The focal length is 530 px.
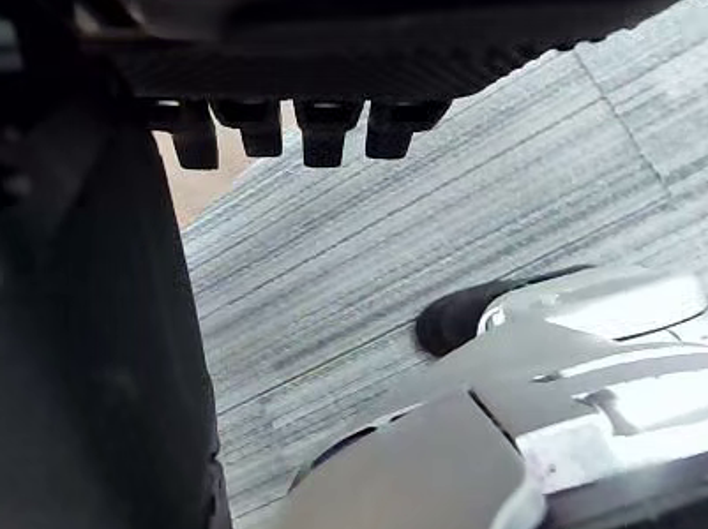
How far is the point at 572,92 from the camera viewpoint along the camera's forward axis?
1.878 ft

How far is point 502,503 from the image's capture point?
0.232ft

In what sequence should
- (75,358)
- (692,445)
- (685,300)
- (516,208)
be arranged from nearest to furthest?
1. (75,358)
2. (692,445)
3. (685,300)
4. (516,208)

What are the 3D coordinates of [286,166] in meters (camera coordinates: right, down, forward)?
(-0.083, -0.121, 0.640)

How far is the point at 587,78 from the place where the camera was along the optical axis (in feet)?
1.87

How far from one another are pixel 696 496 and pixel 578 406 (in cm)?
1.6

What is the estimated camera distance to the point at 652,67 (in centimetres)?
55.8

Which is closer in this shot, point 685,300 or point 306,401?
point 685,300

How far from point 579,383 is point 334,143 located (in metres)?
0.07

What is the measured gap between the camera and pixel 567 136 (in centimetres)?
57.2

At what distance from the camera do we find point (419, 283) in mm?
599

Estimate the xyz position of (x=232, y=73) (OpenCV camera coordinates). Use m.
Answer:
(-0.015, -0.024, 0.063)

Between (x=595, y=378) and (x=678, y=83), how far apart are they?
57.7 centimetres

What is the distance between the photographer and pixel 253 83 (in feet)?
0.22

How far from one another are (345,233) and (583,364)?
533 millimetres

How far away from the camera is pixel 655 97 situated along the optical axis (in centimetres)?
55.7

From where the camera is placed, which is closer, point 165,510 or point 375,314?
point 165,510

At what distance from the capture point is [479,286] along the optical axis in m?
0.58

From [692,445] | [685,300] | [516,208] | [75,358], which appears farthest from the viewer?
[516,208]

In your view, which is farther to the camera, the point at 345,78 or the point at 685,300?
the point at 685,300

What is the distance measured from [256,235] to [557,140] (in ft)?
1.14

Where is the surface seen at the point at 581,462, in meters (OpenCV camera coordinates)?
(0.030, 0.026, 0.076)
